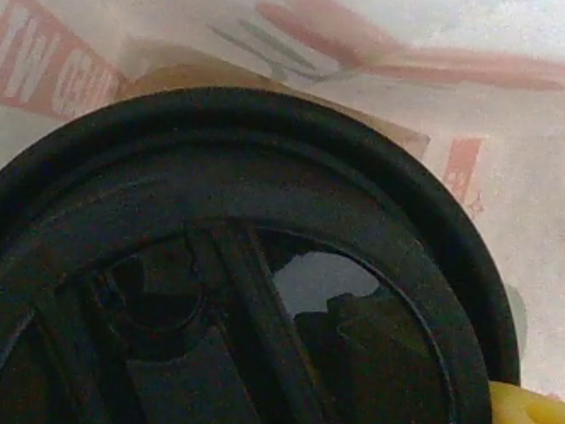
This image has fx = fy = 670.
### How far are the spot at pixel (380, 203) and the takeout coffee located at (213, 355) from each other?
It comes to 0.030 m.

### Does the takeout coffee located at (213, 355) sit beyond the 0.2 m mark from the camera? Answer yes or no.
No.

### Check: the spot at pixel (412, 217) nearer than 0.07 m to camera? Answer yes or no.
No.

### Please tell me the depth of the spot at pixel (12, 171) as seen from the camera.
That's 0.086 m.

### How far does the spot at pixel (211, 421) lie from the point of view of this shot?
Close to 0.081 m.

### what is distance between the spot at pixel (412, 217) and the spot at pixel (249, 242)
~0.028 m

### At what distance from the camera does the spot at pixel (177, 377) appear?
It's 0.080 m away.

